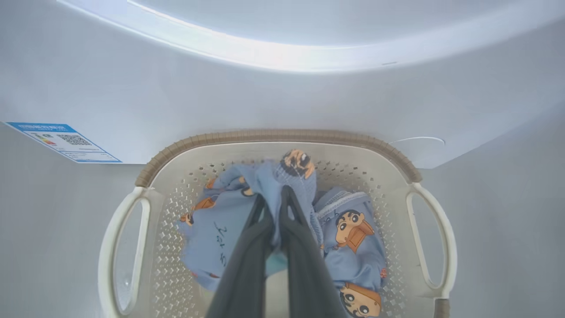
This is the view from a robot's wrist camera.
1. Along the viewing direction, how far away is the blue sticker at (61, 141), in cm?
About 24.5 centimetres.
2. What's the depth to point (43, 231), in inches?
About 11.6 inches.
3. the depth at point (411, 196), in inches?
About 9.0 inches.
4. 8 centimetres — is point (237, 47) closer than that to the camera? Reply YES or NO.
NO.
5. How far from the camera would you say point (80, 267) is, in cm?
About 28.1 centimetres.
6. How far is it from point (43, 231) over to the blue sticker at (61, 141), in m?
About 0.159 metres.
